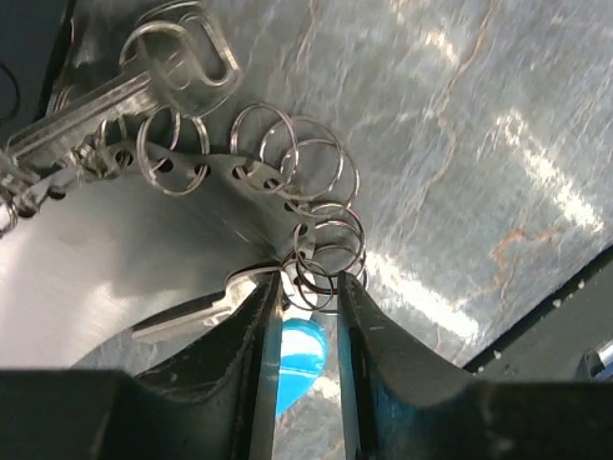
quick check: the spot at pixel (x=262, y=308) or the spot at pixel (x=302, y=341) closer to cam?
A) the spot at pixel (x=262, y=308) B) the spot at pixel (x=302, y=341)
A)
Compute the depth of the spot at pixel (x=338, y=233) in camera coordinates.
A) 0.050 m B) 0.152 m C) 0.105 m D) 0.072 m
B)
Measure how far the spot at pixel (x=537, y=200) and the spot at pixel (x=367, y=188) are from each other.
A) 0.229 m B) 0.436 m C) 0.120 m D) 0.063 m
D)
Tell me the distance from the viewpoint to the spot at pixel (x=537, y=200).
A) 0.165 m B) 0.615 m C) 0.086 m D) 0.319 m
A)
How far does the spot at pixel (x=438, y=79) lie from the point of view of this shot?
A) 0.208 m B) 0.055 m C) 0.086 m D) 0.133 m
D)
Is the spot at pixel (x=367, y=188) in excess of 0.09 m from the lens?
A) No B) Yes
B)
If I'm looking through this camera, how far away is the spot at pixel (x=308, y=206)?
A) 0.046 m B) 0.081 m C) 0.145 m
C)
